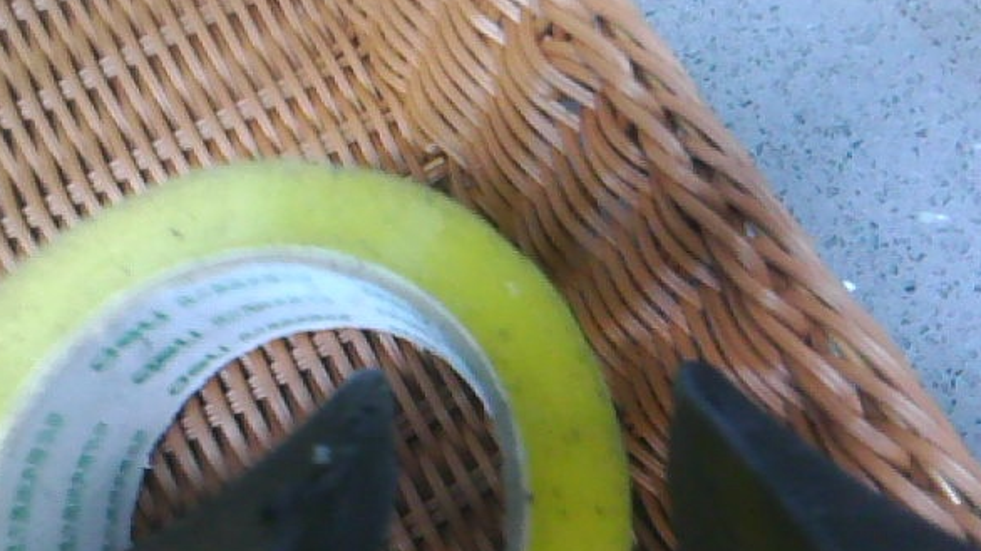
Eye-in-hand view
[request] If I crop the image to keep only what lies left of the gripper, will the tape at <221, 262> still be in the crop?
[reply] yes
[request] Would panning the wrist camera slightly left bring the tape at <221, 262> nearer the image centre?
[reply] yes
